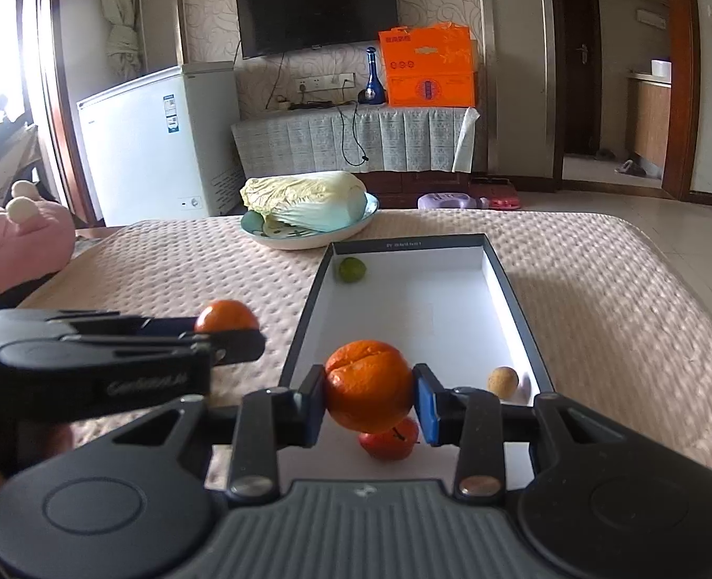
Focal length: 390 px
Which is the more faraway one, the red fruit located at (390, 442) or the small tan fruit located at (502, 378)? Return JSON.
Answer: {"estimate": "small tan fruit"}
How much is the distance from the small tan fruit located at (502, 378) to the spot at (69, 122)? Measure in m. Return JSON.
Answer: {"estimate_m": 2.632}
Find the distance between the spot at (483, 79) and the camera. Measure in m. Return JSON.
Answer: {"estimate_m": 1.803}
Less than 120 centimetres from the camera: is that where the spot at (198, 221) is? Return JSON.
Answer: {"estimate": true}
